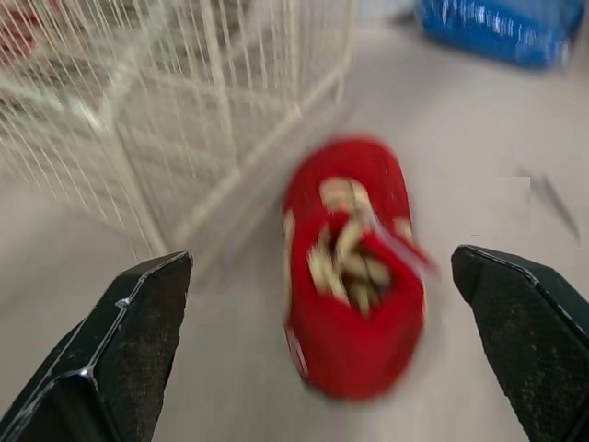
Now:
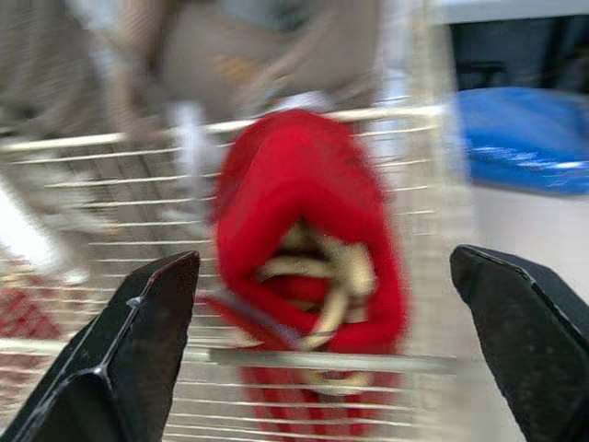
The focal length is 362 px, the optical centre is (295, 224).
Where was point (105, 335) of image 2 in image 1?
on the gripper
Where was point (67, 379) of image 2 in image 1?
on the gripper
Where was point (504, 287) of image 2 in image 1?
on the gripper
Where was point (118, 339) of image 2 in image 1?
on the gripper
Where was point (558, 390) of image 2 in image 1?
on the gripper
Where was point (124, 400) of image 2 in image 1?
on the gripper
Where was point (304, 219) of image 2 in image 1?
moved
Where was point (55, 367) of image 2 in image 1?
on the gripper
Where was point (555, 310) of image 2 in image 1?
on the gripper
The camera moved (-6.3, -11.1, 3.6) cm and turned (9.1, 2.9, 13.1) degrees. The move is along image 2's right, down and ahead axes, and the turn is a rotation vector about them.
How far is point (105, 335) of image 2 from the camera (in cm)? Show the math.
Same point in image 1: it moves with the camera, so can't triangulate
Depth by eye ≈ 6.2 cm
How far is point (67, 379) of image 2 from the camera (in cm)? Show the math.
Same point in image 1: it moves with the camera, so can't triangulate
Depth by eye ≈ 5.6 cm
